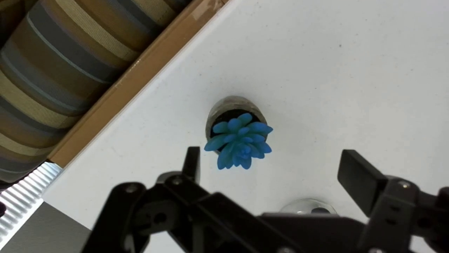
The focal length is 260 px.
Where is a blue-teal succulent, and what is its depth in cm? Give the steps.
Location: (240, 138)
Opposite edges: (218, 156), (264, 123)
Apparent size = sqrt((264 - 218)^2 + (156 - 123)^2) = 57 px
Actual size ≈ 5.1 cm
Distance = focal length * actual size / apparent size = 260 * 5.1 / 57 = 23.3 cm
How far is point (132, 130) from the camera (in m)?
0.305
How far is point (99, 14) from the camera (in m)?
0.291
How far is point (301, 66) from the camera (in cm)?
28.0
